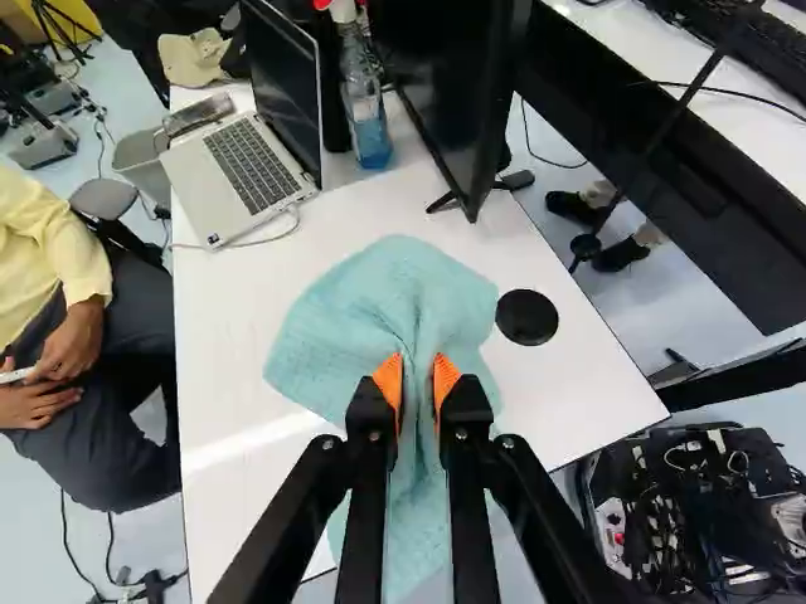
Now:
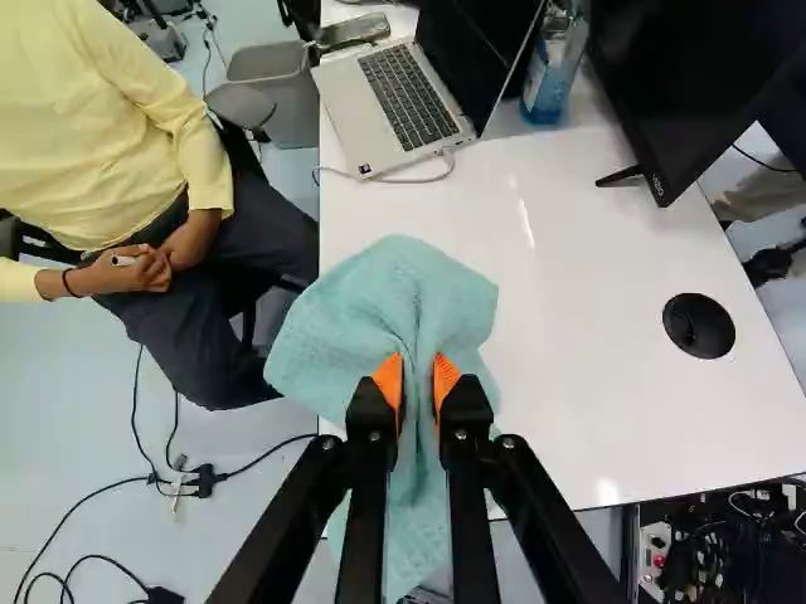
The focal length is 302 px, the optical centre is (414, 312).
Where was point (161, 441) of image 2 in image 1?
[100, 560]
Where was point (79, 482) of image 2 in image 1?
out of view
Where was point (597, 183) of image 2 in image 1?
[427, 211]
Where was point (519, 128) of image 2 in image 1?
[354, 176]
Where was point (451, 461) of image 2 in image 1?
on the gripper
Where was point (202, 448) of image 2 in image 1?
[144, 555]
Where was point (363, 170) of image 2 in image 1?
[212, 240]
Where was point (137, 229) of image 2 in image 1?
[11, 341]
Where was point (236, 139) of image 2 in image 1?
[114, 227]
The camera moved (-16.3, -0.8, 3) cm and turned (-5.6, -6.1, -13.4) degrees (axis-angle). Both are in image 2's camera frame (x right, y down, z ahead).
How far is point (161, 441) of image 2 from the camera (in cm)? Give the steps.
Match in image 1: (100, 560)
Lens distortion: too large to triangulate
Depth by eye: about 115.1 cm
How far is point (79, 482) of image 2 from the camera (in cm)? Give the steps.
Match in image 1: out of view, so can't triangulate
Depth by eye: about 112.0 cm
